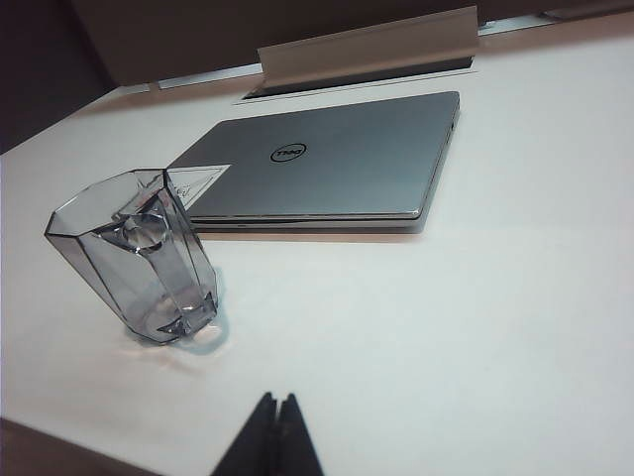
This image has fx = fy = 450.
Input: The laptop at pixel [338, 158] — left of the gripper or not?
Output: no
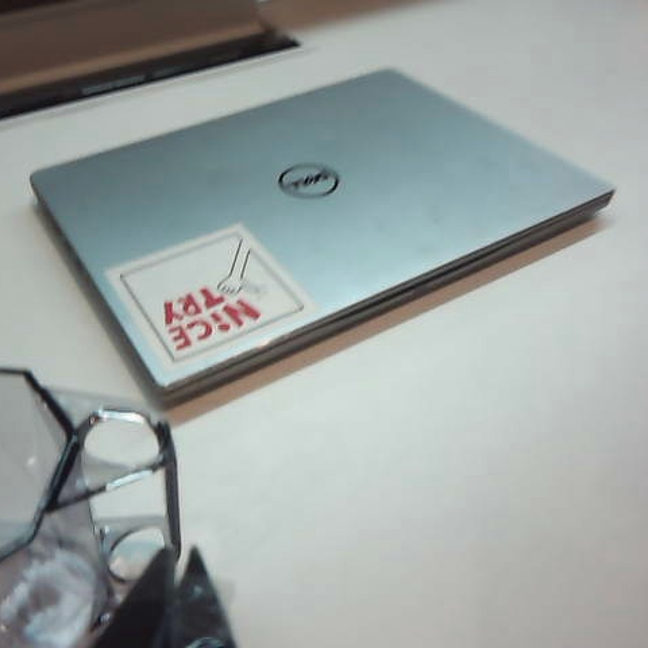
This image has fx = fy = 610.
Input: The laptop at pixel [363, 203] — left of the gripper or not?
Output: no
